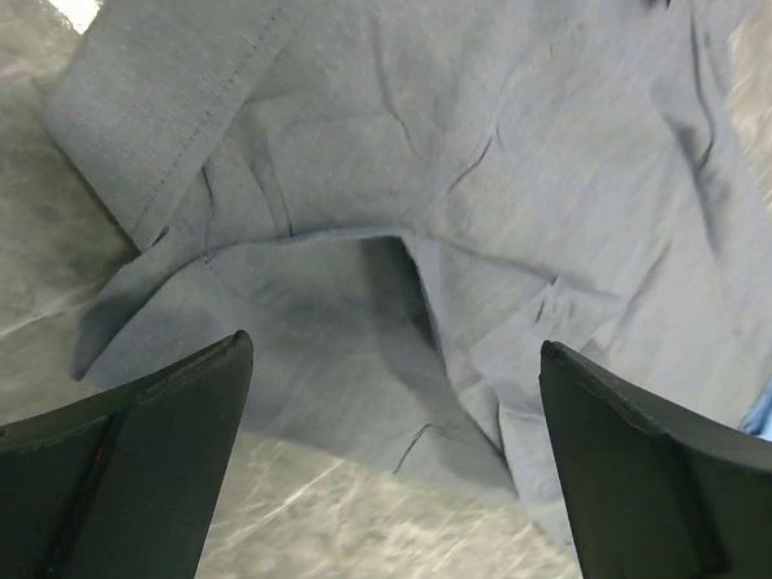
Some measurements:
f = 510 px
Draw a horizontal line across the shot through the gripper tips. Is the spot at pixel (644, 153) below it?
No.
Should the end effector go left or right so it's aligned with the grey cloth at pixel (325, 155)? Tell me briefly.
Left for the grey cloth.
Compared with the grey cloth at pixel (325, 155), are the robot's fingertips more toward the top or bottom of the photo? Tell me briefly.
The robot's fingertips are closer to the bottom edge than the grey cloth at pixel (325, 155).
